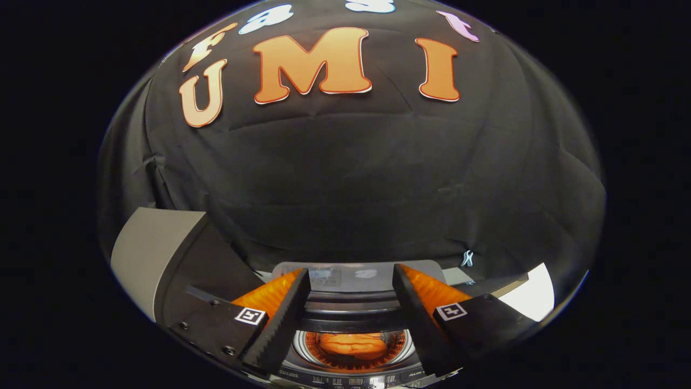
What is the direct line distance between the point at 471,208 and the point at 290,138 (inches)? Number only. 35.5
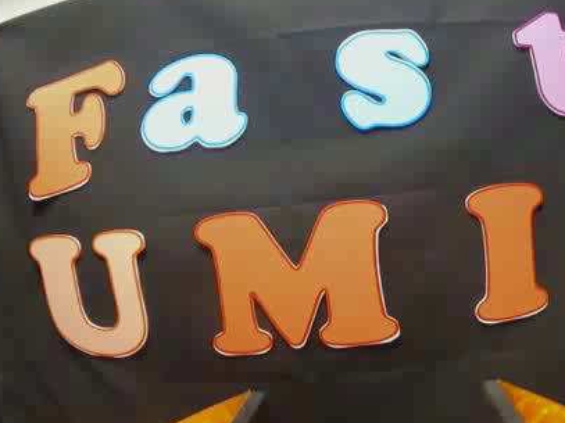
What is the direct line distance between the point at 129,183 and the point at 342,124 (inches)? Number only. 17.8
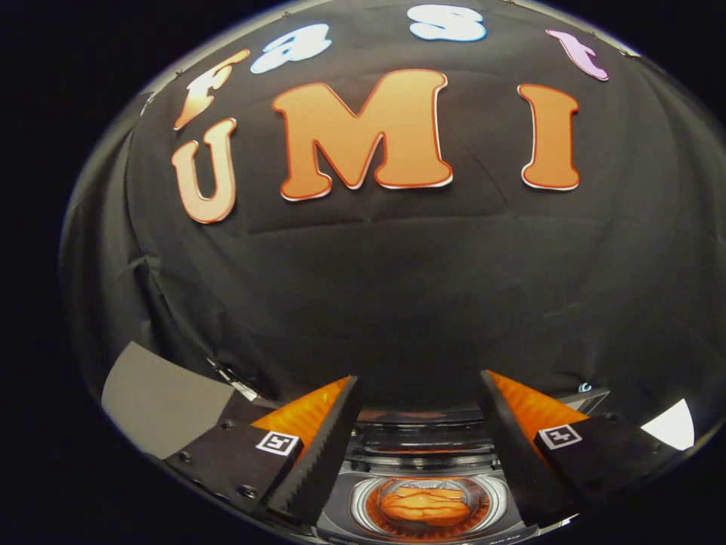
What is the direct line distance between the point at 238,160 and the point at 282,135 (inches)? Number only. 5.6
